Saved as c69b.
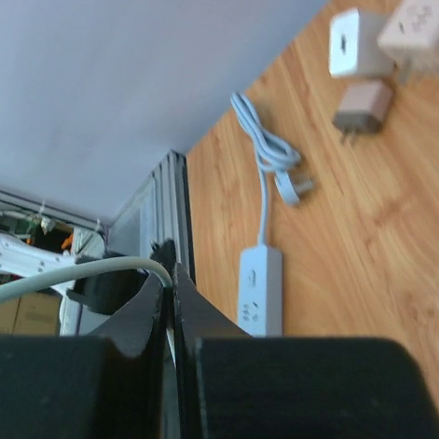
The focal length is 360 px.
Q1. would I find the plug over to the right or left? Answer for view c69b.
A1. Right.

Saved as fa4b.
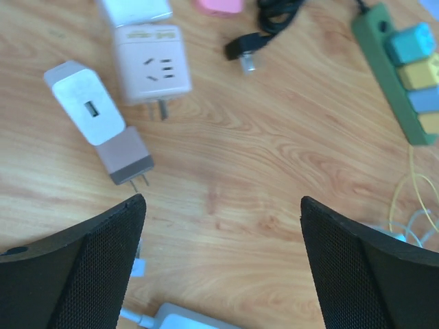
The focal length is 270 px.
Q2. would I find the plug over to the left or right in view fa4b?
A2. Left.

